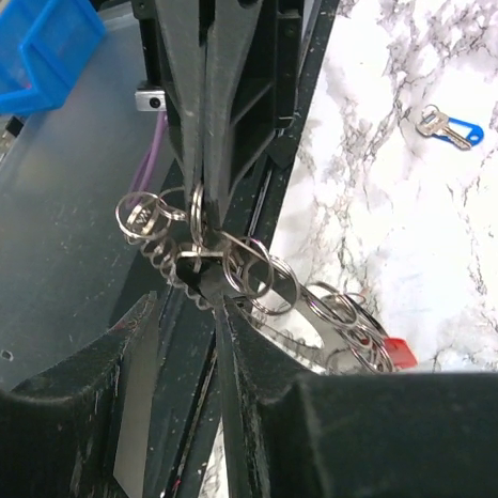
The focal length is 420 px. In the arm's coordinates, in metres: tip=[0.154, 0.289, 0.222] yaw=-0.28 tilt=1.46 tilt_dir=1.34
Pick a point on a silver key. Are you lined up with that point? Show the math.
Silver key: at (434, 124)
Where the gripper would land if lowered straight down: (317, 415)
Error right in the image ~ 0.146 m
Error up in the image ~ 0.233 m
Image right, in the arm's axes = (cos(yaw), sin(yaw)) = (cos(-0.28), sin(-0.28)) = (0.961, -0.276)
Image up, in the arm's axes = (-sin(yaw), cos(yaw)) = (0.276, 0.961)
Move = error right * image right + error up * image up = 0.146 * (0.961, -0.276) + 0.233 * (0.276, 0.961) = (0.205, 0.184) m
Goal = tip + move = (0.154, 0.289) + (0.205, 0.184) = (0.359, 0.473) m
Distance to move = sqrt(0.205**2 + 0.184**2) = 0.275 m
Lined up (within 0.02 m)? 0.275 >= 0.02, so no
